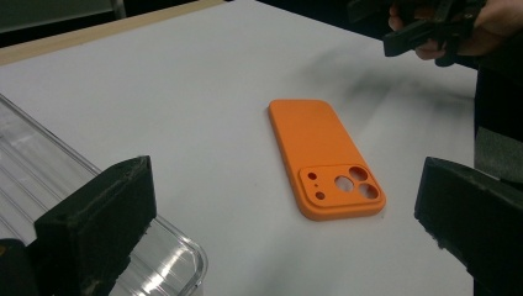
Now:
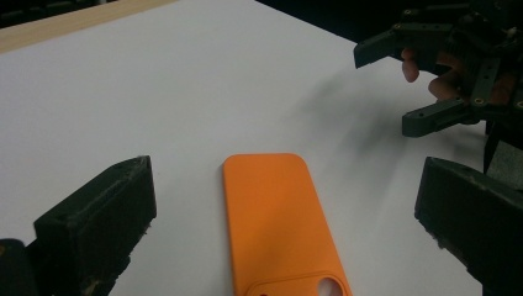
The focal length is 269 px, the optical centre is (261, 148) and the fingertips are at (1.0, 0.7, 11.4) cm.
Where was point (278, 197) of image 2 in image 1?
[313, 125]
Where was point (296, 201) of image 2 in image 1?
[327, 127]
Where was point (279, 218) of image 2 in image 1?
[316, 136]
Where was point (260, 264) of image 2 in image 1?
[306, 157]
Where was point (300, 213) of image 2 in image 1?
[331, 134]
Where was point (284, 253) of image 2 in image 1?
[322, 153]
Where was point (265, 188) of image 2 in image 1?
[303, 119]
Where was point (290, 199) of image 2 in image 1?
[322, 126]
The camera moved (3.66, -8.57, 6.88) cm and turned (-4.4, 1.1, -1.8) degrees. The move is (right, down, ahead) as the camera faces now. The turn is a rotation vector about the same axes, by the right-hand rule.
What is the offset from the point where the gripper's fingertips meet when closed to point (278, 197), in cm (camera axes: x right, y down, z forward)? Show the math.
Same point in image 1: (313, 125)
Lens distortion: small
Corrected for the turn = (313, 125) rotated by (4.4, -1.1, 1.8) degrees = (309, 106)
Disparity in y = 106 - 197 = -91 px
Pixels from centre = 106 - 148 = -42 px
Depth = (focal length * move down - pixels from centre * move ahead) / disparity = (269 * (-8.57) - (-42) * 6.88) / (-91) = (-2305.33 - (-288.96)) / (-91) = -2016.37 / (-91) = 22.2 cm
Right of the camera = (x - centre x) * depth / focal length = (278 - 261) * 22.2 / 269 = 1.4 cm
Down from the camera = (y - centre y) * depth / focal length = (197 - 148) * 22.2 / 269 = 4.0 cm
From the fingertips = (right, down, depth) - fingertips = (1.4, 4.0, 22.2) - (1.0, 0.7, 11.4) = (0.4, 3.3, 10.8) cm
Is that point where the fingertips would close? no
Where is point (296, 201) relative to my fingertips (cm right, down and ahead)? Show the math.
Same point in image 1: (327, 127)
Lens distortion: small
Corrected for the turn = (327, 127) rotated by (4.4, -1.1, 1.8) degrees = (323, 108)
Disparity in y = 108 - 201 = -93 px
Pixels from centre = 108 - 148 = -40 px
Depth = (focal length * move down - pixels from centre * move ahead) / disparity = (269 * (-8.57) - (-40) * 6.88) / (-93) = (-2305.33 - (-275.2)) / (-93) = -2030.13 / (-93) = 21.8 cm
Right of the camera = (x - centre x) * depth / focal length = (296 - 261) * 21.8 / 269 = 2.8 cm
Down from the camera = (y - centre y) * depth / focal length = (201 - 148) * 21.8 / 269 = 4.3 cm
From the fingertips = (right, down, depth) - fingertips = (2.8, 4.3, 21.8) - (1.0, 0.7, 11.4) = (1.8, 3.6, 10.4) cm
Is that point where the fingertips would close? no
